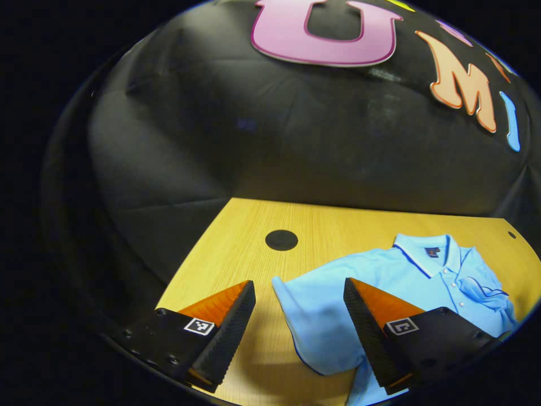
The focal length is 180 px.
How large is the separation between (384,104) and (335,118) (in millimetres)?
101

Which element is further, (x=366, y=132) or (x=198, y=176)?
(x=198, y=176)

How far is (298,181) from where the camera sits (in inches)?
13.69

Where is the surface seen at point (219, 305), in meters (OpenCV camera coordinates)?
(-0.039, 0.079, 0.103)

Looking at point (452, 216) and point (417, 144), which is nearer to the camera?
point (417, 144)

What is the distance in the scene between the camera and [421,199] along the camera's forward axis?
307 mm

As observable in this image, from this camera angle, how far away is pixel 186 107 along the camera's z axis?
289 mm

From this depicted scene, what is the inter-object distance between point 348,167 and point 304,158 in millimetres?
86

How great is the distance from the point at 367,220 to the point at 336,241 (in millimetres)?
96

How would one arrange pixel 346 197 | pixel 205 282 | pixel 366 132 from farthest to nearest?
pixel 346 197 → pixel 366 132 → pixel 205 282

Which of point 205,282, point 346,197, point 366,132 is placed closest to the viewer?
point 205,282

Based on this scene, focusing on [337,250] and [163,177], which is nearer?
[337,250]

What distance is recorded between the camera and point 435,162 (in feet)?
0.834

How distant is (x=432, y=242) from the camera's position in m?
0.210

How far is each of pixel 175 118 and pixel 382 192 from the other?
470 mm

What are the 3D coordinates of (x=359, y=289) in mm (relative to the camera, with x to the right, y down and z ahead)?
(66, 77, 112)

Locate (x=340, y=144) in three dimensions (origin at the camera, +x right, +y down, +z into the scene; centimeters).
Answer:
(12.0, -12.2, 29.0)

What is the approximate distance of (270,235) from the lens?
0.850 ft

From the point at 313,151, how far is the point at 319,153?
0.039 ft

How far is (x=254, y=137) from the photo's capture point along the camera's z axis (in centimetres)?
31.2

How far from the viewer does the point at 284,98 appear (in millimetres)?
264

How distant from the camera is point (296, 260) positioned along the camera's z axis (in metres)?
0.215

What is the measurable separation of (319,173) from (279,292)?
0.250 m
